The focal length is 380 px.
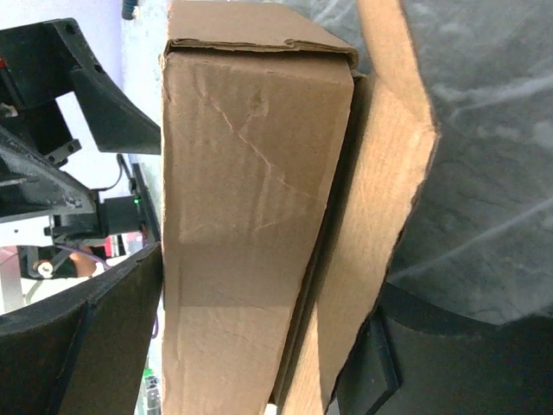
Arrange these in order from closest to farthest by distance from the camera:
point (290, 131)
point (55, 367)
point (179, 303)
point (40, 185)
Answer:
point (55, 367), point (290, 131), point (179, 303), point (40, 185)

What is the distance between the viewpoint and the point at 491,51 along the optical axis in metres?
0.094

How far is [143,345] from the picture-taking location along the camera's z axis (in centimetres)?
11.9

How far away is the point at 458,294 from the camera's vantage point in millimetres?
112

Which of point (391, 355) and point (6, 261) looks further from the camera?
point (6, 261)

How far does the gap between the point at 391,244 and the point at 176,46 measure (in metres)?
0.065

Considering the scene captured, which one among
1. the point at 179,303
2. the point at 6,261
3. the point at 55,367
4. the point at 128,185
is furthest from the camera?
the point at 6,261

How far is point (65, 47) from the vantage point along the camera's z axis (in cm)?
26.0

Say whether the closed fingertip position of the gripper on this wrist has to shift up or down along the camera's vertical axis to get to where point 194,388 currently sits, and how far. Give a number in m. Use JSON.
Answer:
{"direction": "down", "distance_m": 0.050}

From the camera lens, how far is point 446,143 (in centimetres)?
10.9

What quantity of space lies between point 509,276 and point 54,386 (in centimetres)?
10.6

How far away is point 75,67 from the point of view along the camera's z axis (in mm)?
264

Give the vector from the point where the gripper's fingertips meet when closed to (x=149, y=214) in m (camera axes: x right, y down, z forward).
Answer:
(-0.192, -0.006, 0.446)

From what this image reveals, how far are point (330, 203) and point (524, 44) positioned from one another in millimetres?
59

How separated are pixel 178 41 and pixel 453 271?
9.7 cm

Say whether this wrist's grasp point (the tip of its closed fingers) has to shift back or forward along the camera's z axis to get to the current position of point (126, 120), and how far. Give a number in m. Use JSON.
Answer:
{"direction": "forward", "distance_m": 0.124}

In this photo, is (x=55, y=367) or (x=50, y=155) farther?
(x=50, y=155)

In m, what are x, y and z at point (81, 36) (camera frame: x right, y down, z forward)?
(-0.146, -0.128, 0.270)

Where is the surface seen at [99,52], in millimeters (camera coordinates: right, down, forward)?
(-333, -292, 682)

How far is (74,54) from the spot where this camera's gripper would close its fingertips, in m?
0.217

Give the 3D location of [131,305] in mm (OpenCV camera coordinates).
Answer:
(-43, 29, 109)

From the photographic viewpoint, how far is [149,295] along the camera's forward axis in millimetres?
125

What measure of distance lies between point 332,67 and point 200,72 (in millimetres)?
32

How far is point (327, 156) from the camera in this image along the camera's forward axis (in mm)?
95

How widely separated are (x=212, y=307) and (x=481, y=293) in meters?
0.079

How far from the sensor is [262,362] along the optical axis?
132 millimetres

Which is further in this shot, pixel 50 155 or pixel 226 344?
pixel 50 155
